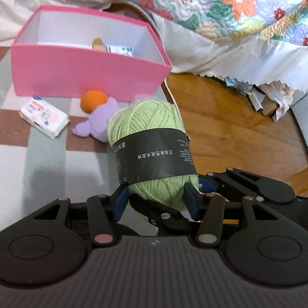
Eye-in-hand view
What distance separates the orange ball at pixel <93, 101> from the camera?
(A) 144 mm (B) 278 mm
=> (B)
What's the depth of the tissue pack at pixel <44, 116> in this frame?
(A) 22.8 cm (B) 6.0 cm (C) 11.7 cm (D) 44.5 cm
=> (A)
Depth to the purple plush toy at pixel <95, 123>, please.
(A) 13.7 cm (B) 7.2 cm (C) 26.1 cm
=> (C)
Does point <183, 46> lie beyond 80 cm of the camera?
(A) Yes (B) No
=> (B)
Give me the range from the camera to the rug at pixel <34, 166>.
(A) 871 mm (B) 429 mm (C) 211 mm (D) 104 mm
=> (C)
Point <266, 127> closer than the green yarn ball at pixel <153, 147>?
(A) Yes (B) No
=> (B)
